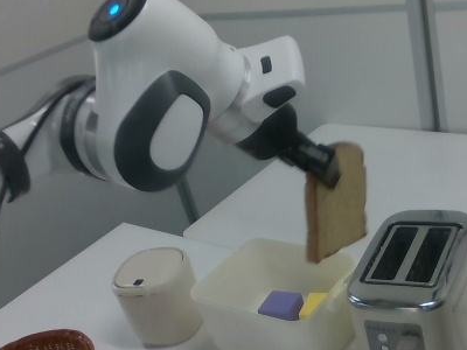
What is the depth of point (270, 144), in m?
0.771
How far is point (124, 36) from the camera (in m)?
0.612
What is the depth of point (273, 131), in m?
0.762
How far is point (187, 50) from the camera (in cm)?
64.5
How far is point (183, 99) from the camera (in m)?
0.641
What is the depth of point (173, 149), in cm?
64.8
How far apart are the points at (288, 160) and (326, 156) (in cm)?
4.7
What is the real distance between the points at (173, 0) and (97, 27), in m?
0.072
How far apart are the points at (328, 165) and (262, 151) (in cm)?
8.5
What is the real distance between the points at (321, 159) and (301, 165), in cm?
4.4
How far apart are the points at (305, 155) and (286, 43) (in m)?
0.132
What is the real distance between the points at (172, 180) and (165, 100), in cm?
7.7
